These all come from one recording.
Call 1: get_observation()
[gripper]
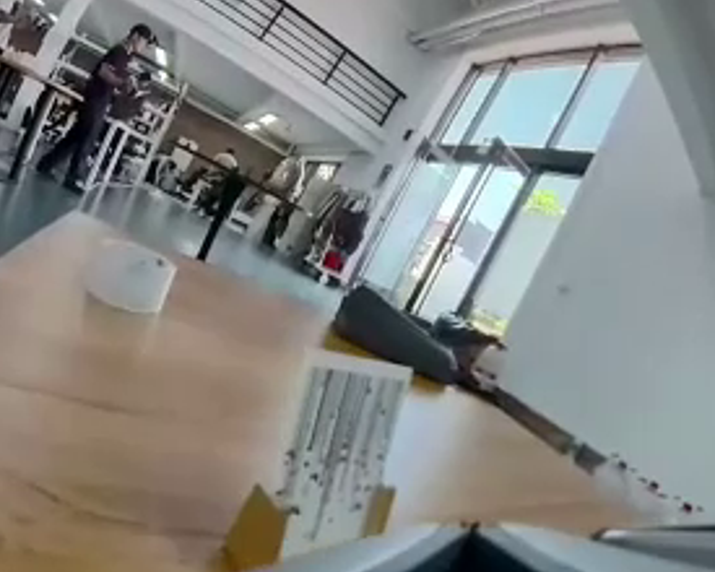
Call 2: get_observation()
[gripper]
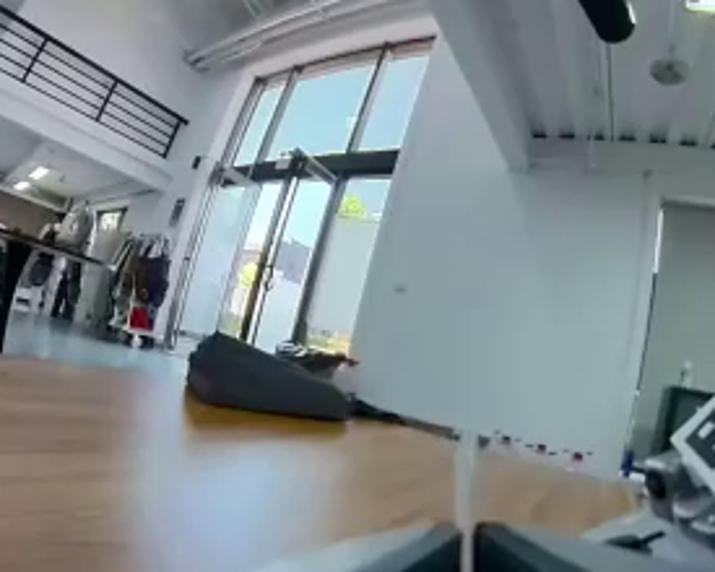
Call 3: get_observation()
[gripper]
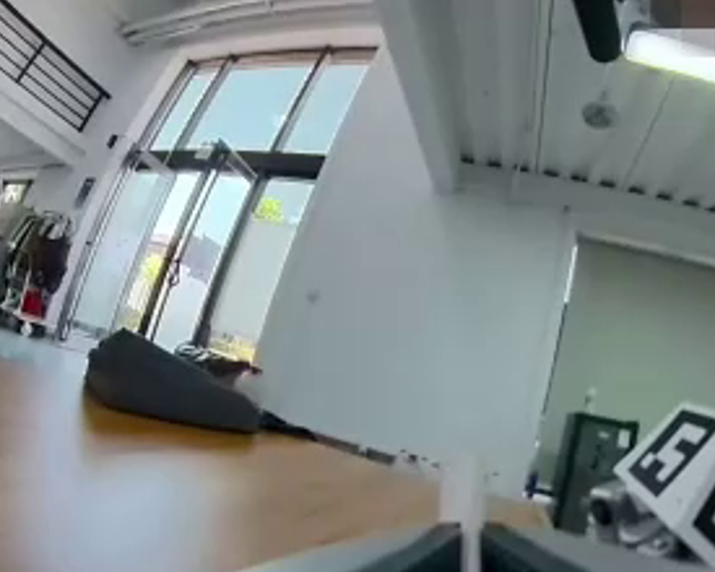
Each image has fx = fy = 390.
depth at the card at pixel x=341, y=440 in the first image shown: 0.24m.
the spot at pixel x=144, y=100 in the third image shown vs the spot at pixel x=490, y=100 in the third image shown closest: The spot at pixel x=490, y=100 in the third image shown.
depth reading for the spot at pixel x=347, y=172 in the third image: 3.67m.
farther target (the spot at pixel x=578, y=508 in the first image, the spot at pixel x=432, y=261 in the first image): The spot at pixel x=432, y=261 in the first image.
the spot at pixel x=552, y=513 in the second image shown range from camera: 0.41m.
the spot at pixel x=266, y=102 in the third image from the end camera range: 6.29m.
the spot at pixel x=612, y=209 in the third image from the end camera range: 2.89m.
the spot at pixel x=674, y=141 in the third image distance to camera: 2.01m.
